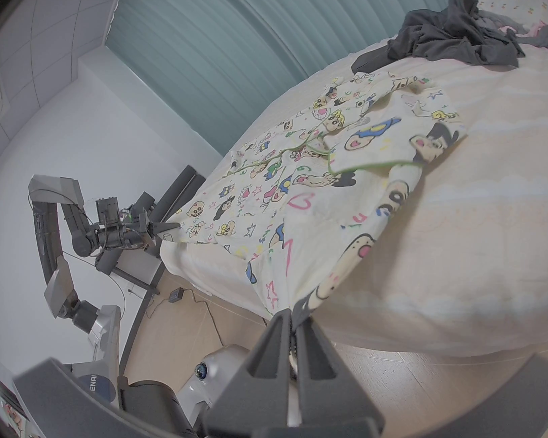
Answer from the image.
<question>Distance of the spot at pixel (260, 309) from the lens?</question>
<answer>Depth: 248 millimetres.</answer>
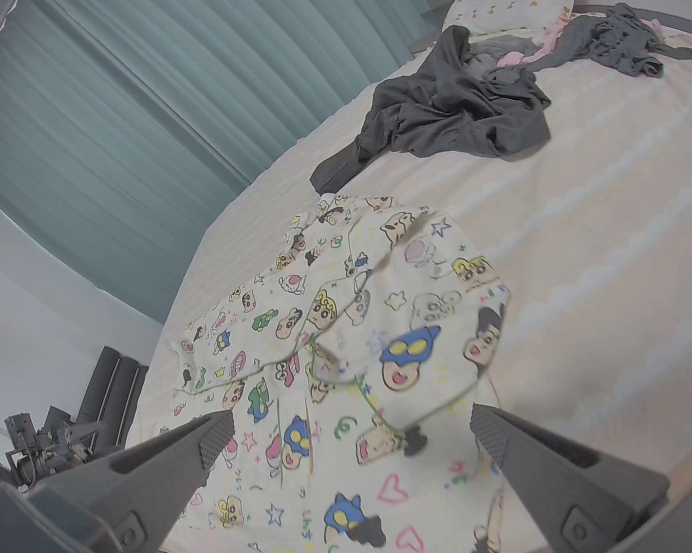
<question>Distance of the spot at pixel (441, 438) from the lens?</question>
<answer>Depth: 137 millimetres.</answer>
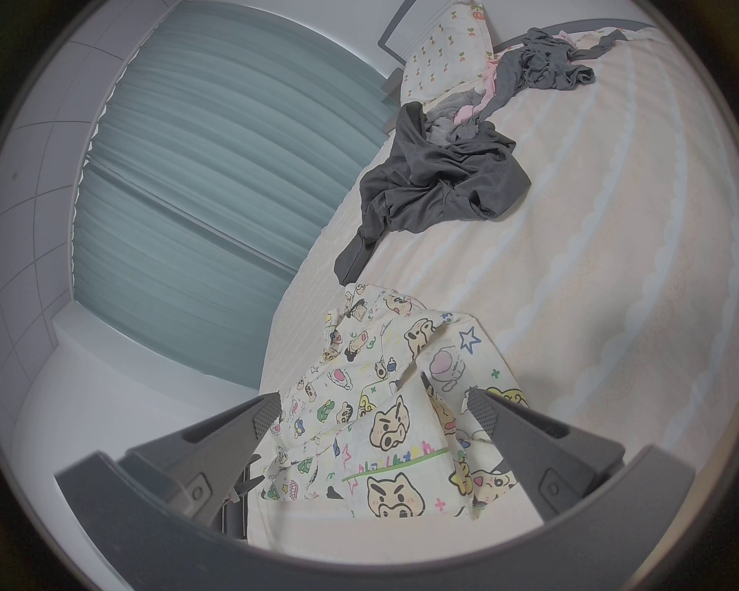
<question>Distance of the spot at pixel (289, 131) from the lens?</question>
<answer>Depth: 1079 millimetres.</answer>
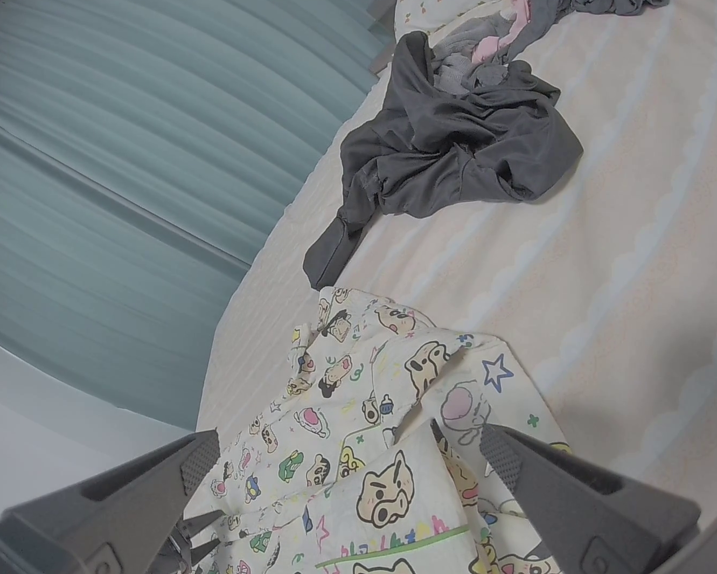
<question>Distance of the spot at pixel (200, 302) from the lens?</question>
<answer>Depth: 1593 millimetres.</answer>
